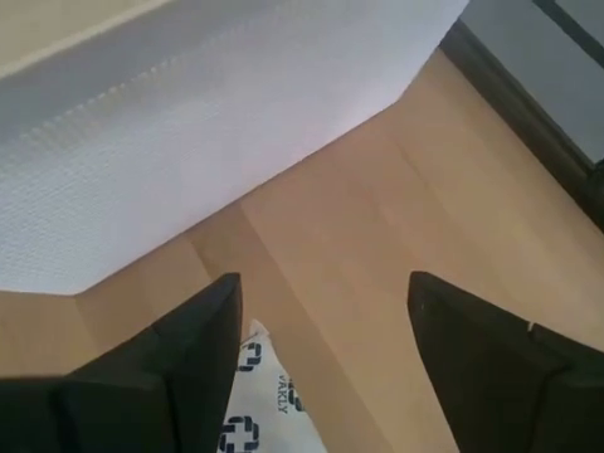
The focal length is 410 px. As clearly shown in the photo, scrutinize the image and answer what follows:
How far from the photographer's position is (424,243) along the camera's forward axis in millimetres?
328

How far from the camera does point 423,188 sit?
34.4cm

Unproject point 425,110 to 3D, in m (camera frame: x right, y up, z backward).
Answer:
(0.110, 0.104, -0.369)

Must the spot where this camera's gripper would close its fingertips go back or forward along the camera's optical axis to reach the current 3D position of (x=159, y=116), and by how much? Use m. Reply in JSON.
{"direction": "forward", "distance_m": 0.047}

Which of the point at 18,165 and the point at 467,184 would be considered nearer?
the point at 18,165

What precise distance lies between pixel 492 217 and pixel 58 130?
0.32 meters

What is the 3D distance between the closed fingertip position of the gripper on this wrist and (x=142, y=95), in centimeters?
9.4

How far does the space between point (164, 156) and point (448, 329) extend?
5.88 inches

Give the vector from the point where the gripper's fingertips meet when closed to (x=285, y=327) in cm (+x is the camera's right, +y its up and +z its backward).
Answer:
(-1.8, -5.5, -18.7)

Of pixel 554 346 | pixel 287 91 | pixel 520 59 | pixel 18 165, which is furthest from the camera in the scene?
pixel 520 59

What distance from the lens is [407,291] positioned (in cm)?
31.4

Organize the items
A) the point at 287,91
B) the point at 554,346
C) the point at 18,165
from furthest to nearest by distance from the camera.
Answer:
the point at 287,91, the point at 18,165, the point at 554,346

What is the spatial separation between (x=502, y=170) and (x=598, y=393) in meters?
0.34

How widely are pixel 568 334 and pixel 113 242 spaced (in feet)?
1.08

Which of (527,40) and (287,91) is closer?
(287,91)

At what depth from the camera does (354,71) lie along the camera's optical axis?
0.24m

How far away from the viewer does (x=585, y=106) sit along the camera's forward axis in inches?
14.86

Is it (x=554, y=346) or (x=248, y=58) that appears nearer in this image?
(x=554, y=346)

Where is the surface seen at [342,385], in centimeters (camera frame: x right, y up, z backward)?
(2.8, -11.2, -28.8)

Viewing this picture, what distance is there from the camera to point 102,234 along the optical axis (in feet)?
0.72

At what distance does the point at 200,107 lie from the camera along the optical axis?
0.17 metres

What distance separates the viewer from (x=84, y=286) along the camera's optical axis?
27.7 centimetres

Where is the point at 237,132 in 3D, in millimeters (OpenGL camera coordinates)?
(-35, 50, -214)

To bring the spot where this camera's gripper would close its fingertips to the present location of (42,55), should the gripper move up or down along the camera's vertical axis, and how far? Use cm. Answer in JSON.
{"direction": "up", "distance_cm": 6.3}

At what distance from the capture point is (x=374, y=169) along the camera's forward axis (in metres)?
0.34

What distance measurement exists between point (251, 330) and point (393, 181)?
0.17m
